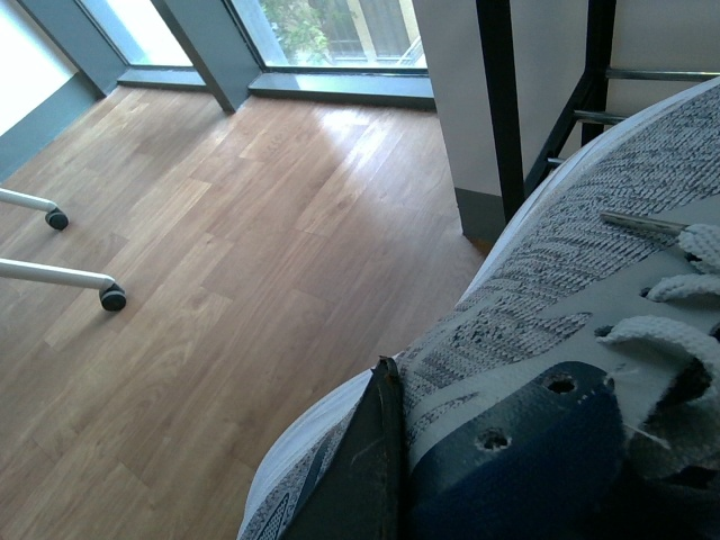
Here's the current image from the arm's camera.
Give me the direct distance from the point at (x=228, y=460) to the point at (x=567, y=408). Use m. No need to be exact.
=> 0.70m
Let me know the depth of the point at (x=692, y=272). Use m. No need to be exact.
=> 0.09m
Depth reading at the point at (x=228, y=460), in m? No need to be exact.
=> 0.68m
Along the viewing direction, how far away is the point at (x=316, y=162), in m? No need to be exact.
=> 1.09m
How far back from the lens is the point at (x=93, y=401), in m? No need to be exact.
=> 0.85m
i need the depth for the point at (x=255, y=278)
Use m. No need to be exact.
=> 0.90m
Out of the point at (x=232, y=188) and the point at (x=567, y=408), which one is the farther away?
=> the point at (x=232, y=188)
